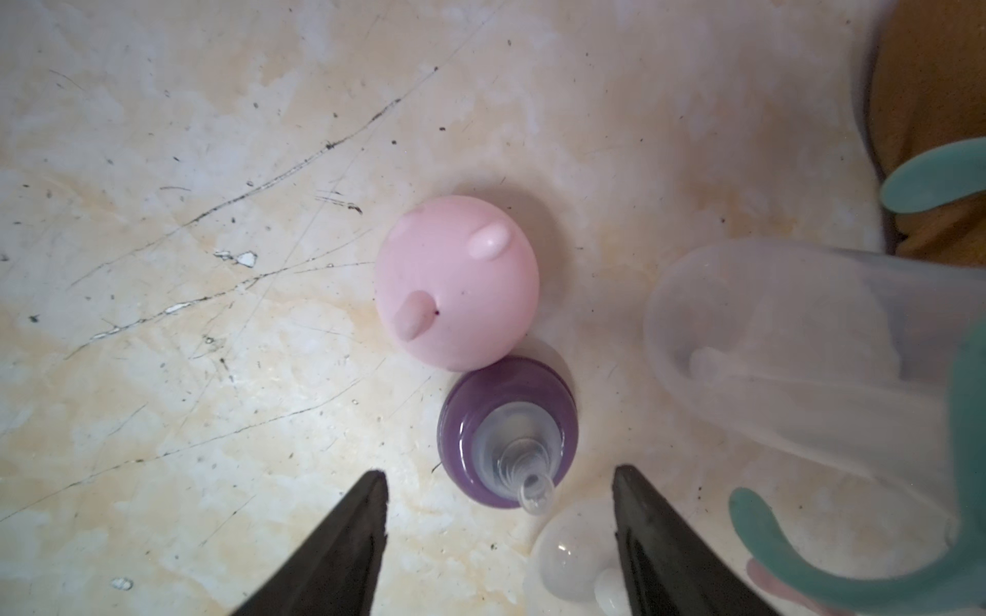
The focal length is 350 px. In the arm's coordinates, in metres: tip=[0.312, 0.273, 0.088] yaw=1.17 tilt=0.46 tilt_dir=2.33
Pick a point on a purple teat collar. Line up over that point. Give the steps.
Purple teat collar: pixel (463, 426)
Going straight down, the gripper lands at: (473, 422)
Error right in the image ≈ -0.003 m
Error up in the image ≈ -0.002 m
Image right, in the arm's axes = (cos(yaw), sin(yaw)) = (cos(1.17), sin(1.17)) = (0.390, 0.921)
Image up, in the arm's axes = (-sin(yaw), cos(yaw)) = (-0.921, 0.390)
Move = error right × image right + error up × image up = -0.003 × (0.390, 0.921) + (-0.002) × (-0.921, 0.390) = (0.001, -0.004) m
Goal = tip + move = (0.312, 0.273) + (0.001, -0.004) = (0.313, 0.269) m
Length of the move = √(0.001² + (-0.004)²) = 0.004 m
Lined up already (within 0.02 m)? 0.004 < 0.02, so yes
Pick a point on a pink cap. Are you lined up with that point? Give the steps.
Pink cap: pixel (453, 283)
Going straight down, the gripper lands at: (473, 422)
Error right in the image ≈ -0.011 m
Error up in the image ≈ 0.056 m
Image right, in the arm's axes = (cos(yaw), sin(yaw)) = (cos(1.17), sin(1.17)) = (0.390, 0.921)
Image up, in the arm's axes = (-sin(yaw), cos(yaw)) = (-0.921, 0.390)
Move = error right × image right + error up × image up = -0.011 × (0.390, 0.921) + 0.056 × (-0.921, 0.390) = (-0.056, 0.012) m
Goal = tip + move = (0.312, 0.273) + (-0.056, 0.012) = (0.256, 0.285) m
Length of the move = √((-0.056)² + 0.012²) = 0.057 m
Lined up (within 0.02 m)? 0.057 ≥ 0.02, so no
